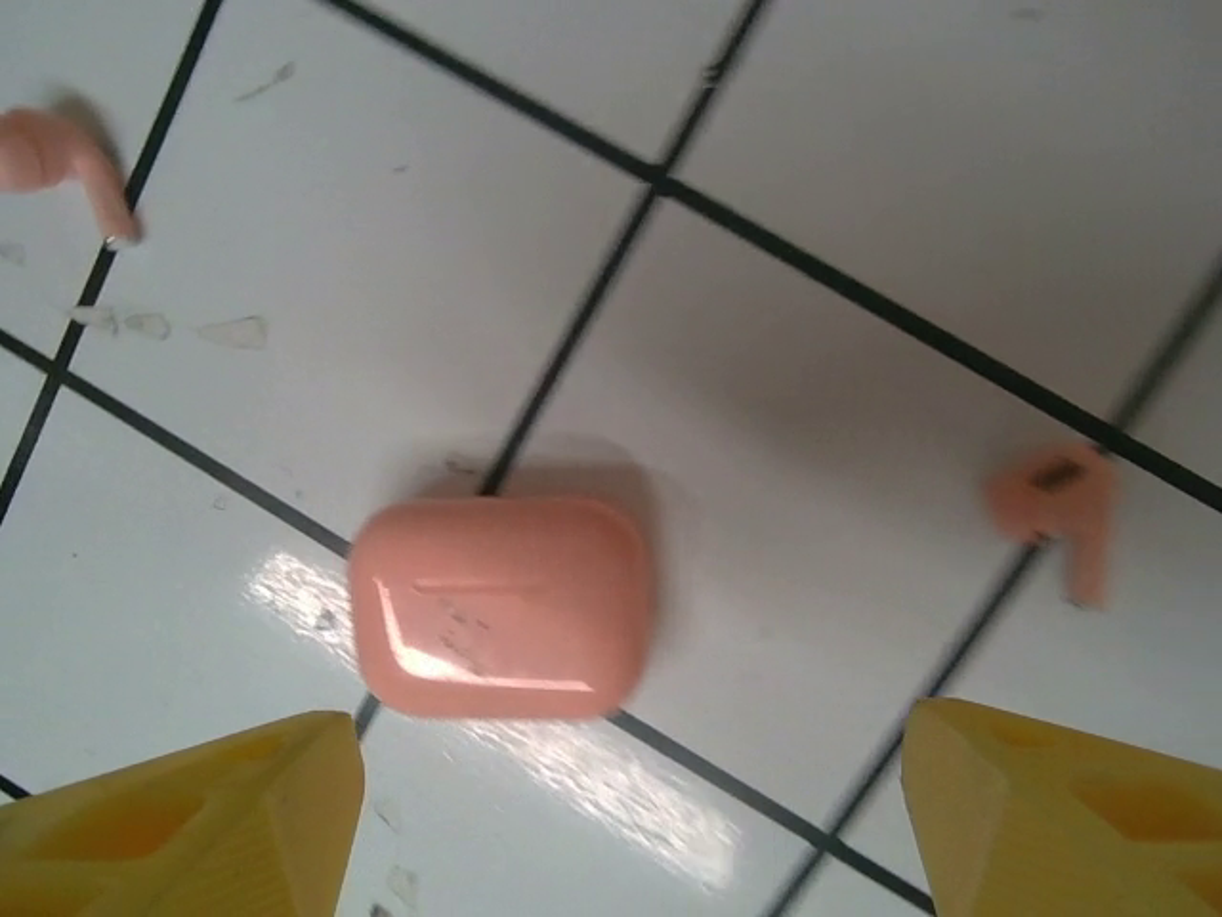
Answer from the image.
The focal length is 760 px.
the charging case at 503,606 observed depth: 14.0 cm
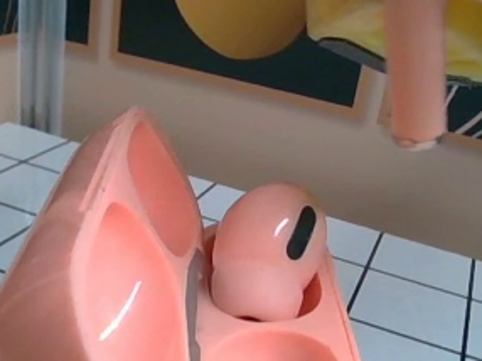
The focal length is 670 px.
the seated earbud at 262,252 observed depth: 9.7 cm
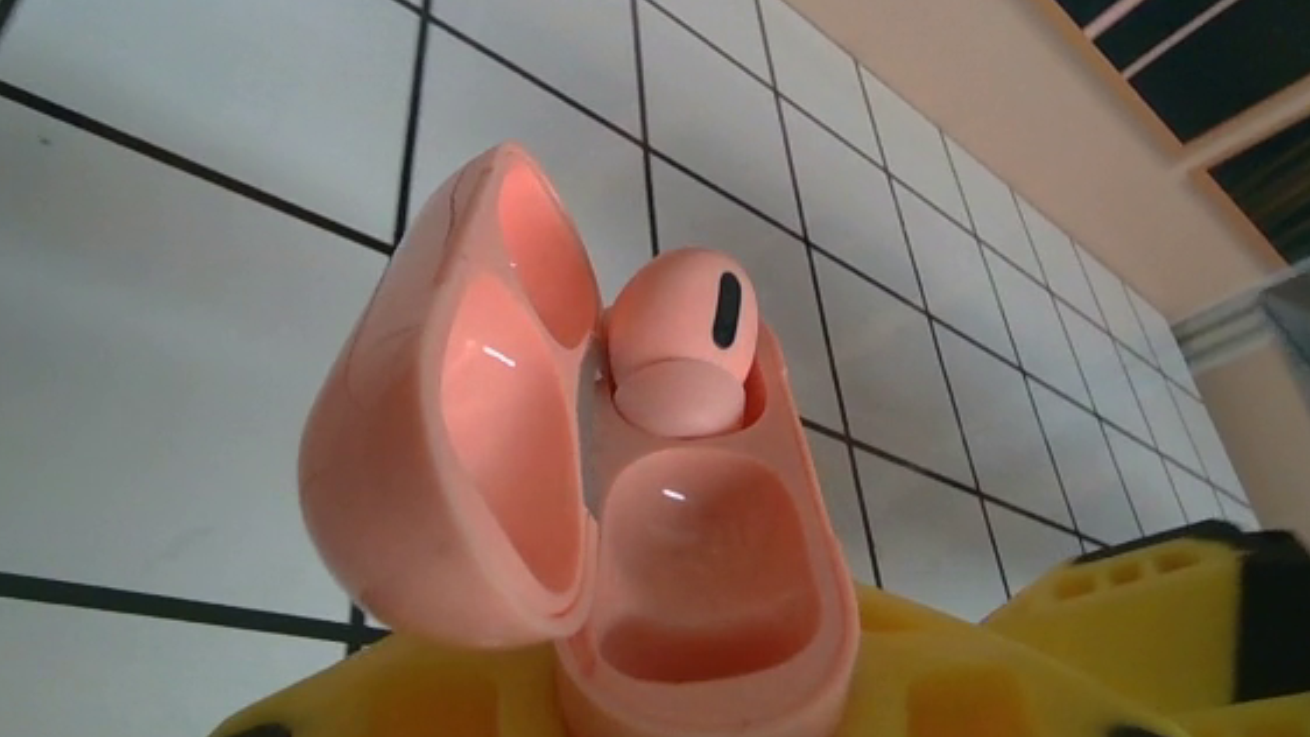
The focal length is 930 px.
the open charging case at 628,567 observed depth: 7.2 cm
